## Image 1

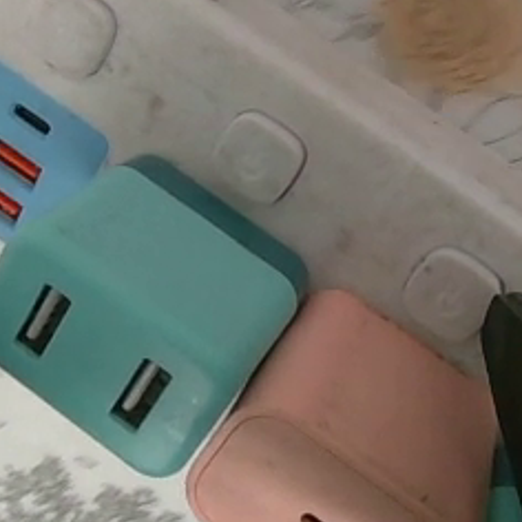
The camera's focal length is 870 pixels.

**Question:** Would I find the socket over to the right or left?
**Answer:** left

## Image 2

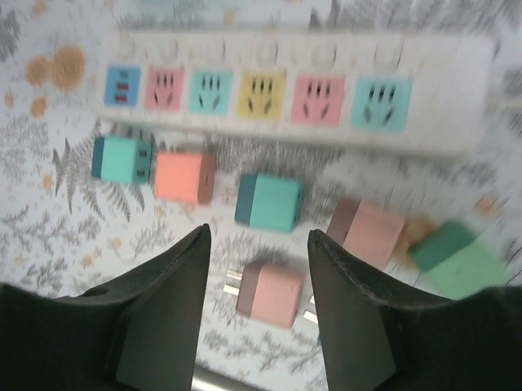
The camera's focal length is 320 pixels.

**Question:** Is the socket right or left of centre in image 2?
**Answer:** right

